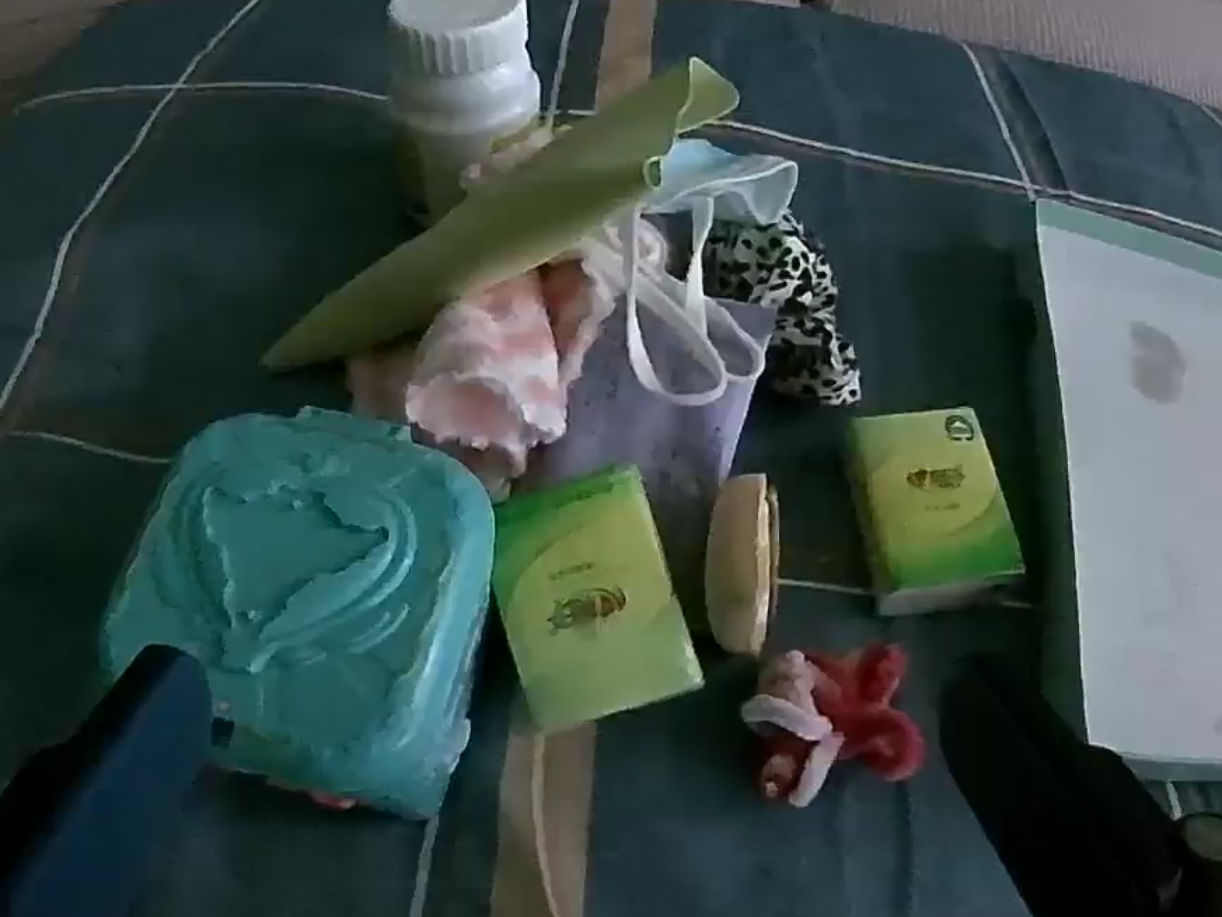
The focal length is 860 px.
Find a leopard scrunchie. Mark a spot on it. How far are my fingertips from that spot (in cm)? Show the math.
Where the fingertips would meet: at (567, 632), depth ~ 13.1 cm
Leopard scrunchie: at (799, 292), depth ~ 26.7 cm
Ahead = object depth - fingertip depth = 26.7 - 13.1 = 13.6 cm
Right of the fingertips ~ 7.4 cm
Down from the fingertips ~ -7.2 cm
Total distance = sqrt(ahead**2 + right**2 + down**2) = sqrt(13.6**2 + 7.4**2 + (-7.2)**2) = 17.1 cm
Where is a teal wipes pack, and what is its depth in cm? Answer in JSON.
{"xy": [309, 595], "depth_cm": 16.8}
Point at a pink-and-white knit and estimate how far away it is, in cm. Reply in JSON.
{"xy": [484, 362], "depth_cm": 22.0}
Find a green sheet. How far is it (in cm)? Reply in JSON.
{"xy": [519, 215], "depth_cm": 23.8}
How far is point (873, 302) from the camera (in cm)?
32.4
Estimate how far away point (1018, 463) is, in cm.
28.0
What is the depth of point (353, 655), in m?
0.164
